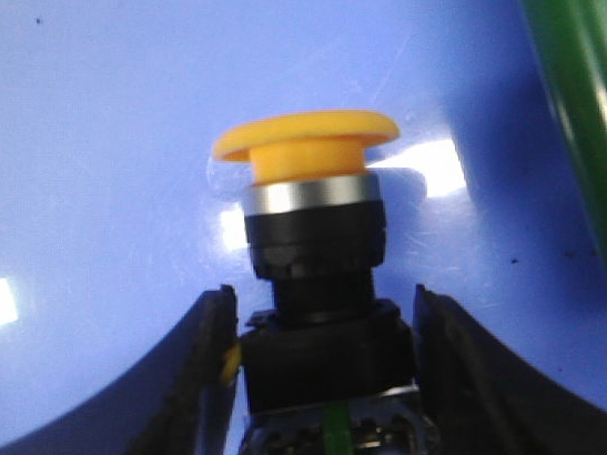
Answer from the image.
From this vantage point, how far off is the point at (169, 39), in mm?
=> 167 millimeters
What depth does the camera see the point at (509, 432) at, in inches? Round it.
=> 3 inches
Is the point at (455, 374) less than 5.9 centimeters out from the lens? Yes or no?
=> No
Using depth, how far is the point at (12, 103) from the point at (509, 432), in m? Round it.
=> 0.17 meters
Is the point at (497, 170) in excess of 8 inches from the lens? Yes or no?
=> No
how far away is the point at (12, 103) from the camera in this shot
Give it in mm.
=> 175 millimeters
